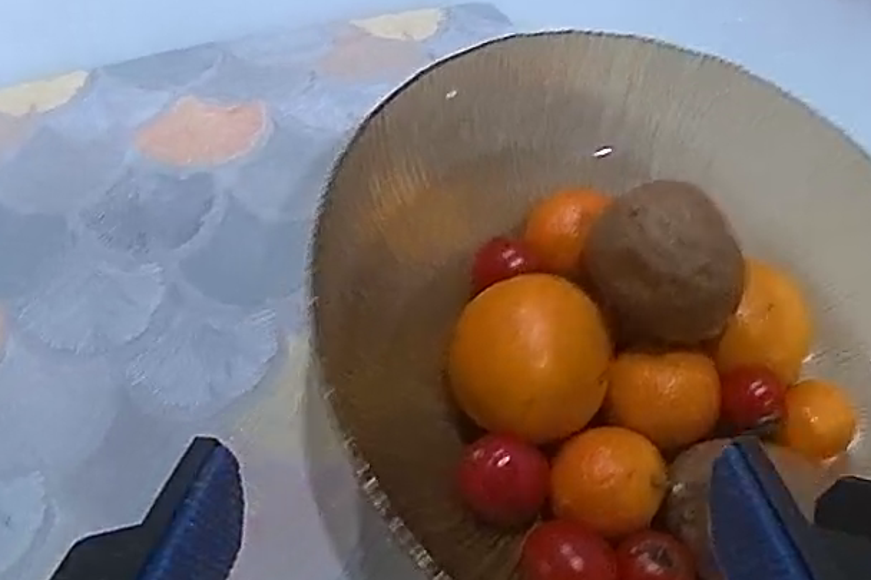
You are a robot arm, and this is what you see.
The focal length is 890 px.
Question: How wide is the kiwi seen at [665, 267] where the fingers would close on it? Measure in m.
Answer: Looks like 0.05 m.

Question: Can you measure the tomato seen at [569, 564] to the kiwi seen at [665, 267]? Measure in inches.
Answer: I'd say 4 in.

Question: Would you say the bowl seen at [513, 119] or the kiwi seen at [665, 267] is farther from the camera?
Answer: The farther one is the bowl.

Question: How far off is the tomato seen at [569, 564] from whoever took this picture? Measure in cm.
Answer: Close to 26 cm.

